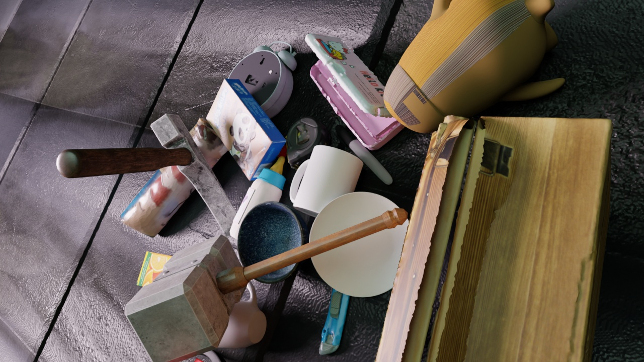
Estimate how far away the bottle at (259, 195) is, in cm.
71.5
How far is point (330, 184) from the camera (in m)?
0.623
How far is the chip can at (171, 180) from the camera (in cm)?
81.6
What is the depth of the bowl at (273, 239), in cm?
65.9
